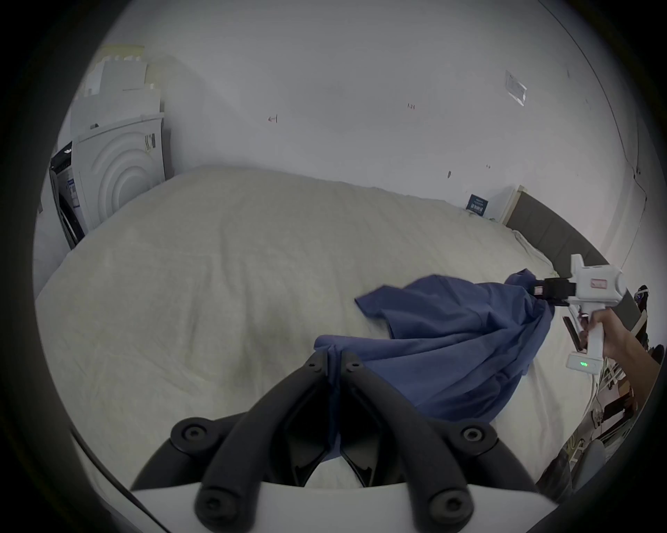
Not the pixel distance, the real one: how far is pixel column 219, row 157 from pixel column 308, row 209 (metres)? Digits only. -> 0.716
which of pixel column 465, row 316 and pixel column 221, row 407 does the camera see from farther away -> pixel column 465, row 316
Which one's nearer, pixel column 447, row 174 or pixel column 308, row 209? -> pixel column 308, row 209
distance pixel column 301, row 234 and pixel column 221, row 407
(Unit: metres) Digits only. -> 0.354
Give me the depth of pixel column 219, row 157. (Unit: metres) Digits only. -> 0.804
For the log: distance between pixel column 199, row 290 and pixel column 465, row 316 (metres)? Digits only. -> 0.418
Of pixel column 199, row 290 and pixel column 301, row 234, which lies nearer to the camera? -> pixel column 199, row 290
